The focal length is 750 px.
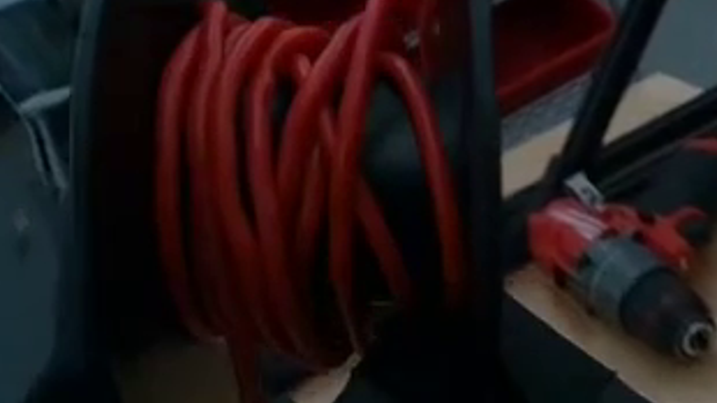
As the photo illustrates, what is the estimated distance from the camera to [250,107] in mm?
102

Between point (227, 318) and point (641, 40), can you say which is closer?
point (227, 318)

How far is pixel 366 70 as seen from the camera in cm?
9.9

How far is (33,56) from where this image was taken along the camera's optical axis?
3059 millimetres

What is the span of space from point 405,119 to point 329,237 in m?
0.019

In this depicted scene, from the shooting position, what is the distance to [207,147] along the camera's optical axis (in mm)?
102

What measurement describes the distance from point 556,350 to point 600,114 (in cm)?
50.5

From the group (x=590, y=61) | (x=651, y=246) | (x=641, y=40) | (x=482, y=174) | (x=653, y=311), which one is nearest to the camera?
(x=482, y=174)

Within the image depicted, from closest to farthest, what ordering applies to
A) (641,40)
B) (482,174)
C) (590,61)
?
(482,174) < (641,40) < (590,61)

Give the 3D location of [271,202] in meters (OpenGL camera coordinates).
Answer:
(-0.011, 0.000, -0.098)

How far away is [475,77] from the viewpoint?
84 mm

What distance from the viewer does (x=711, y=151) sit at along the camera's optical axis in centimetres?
52.0

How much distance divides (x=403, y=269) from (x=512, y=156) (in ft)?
2.127

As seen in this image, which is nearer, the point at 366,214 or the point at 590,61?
the point at 366,214

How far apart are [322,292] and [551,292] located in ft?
1.514

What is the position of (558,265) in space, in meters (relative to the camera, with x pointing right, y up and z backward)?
(0.135, -0.043, -0.497)

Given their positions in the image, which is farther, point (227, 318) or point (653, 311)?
point (653, 311)

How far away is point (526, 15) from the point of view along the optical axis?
80.35 inches

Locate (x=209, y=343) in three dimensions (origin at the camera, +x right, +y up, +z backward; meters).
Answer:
(-0.022, -0.021, -0.116)

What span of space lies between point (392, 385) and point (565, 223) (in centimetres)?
45.1

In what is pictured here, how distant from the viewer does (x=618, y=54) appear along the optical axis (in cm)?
54.2

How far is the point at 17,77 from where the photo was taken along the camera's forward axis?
119.13 inches

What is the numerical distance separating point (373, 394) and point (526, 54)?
208.6cm
